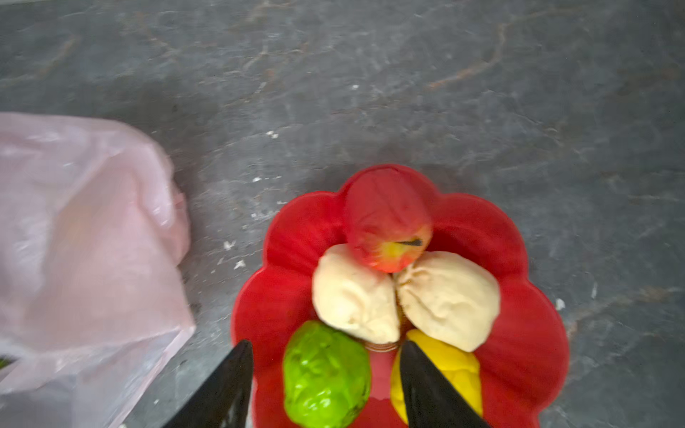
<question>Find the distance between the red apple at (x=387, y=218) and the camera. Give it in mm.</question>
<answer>It's 166 mm away.</answer>
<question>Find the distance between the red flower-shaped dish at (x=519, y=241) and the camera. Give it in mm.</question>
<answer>It's 188 mm away.</answer>
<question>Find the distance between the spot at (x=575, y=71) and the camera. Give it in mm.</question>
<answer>It's 255 mm away.</answer>
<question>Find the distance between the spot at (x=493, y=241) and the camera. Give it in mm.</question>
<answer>It's 200 mm away.</answer>
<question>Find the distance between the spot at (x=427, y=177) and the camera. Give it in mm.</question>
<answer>It's 255 mm away.</answer>
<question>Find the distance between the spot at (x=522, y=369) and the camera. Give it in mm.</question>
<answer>It's 188 mm away.</answer>
